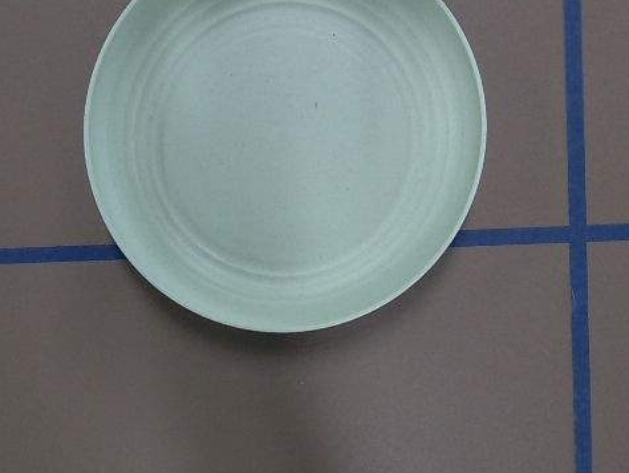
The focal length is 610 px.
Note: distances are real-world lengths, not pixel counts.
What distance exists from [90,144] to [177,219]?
67 millimetres

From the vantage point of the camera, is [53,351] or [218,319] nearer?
[218,319]

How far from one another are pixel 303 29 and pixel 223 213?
12.2 centimetres

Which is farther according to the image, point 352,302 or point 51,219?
point 51,219

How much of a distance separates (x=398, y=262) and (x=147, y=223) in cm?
15.2

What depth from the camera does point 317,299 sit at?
36.8cm

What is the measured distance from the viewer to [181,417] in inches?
14.96

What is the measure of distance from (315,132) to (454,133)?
8.3cm

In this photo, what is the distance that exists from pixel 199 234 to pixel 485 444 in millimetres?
218

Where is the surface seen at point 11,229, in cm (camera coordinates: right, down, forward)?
(-19.6, -0.5, 38.4)

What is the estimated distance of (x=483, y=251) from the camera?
0.380m

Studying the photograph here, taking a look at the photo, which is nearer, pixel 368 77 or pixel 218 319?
pixel 218 319

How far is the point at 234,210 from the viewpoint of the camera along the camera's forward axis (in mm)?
378

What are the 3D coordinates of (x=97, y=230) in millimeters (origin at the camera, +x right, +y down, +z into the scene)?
(-139, -4, 384)

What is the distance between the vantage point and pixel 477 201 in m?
0.381

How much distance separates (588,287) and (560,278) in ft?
0.057

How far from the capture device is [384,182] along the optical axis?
37.8cm

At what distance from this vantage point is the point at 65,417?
381mm

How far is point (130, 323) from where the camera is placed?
38.2 centimetres

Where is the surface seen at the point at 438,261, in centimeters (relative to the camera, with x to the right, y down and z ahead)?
(7.6, 1.5, 38.0)

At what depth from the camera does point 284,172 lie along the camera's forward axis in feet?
1.245
